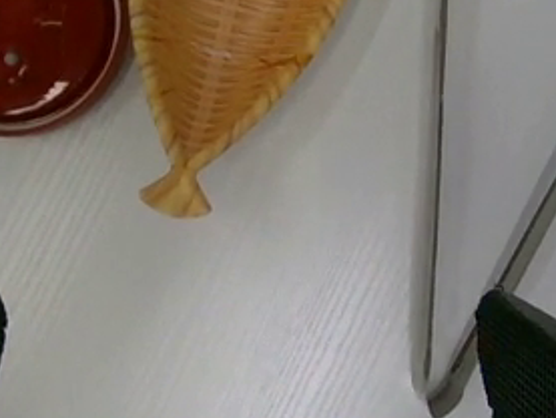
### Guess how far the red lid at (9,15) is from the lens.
38.0cm

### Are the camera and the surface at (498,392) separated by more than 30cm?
No

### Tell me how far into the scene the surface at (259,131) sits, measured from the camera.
39.5cm

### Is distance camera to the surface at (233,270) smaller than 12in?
No

